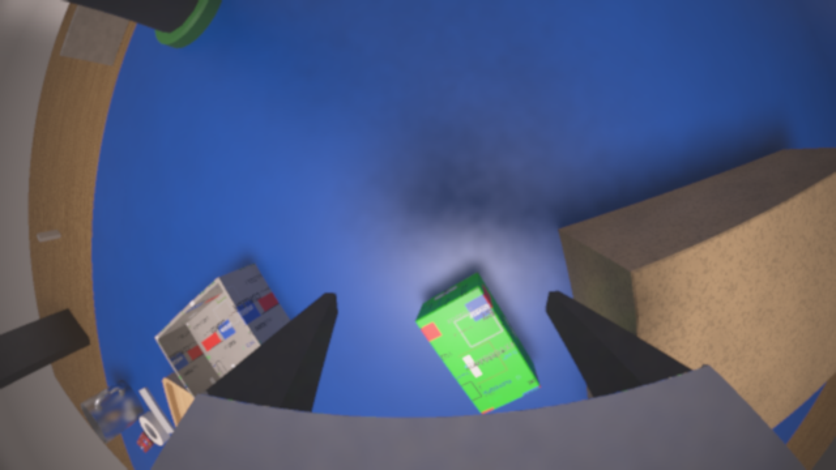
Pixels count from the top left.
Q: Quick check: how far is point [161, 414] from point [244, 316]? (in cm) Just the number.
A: 34
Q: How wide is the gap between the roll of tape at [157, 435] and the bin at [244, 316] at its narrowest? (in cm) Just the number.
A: 23
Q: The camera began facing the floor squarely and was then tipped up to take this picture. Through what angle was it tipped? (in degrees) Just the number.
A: 13
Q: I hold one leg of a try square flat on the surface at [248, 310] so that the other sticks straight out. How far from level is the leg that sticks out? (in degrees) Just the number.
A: 0
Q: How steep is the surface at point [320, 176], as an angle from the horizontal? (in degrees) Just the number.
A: 0
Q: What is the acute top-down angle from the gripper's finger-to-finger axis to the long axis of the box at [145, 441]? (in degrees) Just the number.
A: 44
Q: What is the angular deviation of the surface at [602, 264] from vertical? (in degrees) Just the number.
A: 0
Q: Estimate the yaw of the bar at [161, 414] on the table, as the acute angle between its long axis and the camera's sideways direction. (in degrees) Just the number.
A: 60
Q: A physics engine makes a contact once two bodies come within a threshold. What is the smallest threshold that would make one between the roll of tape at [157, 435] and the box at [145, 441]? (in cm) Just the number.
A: 3
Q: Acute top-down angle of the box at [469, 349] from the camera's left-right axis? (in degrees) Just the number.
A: 57
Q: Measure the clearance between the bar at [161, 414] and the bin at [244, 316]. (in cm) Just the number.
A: 20
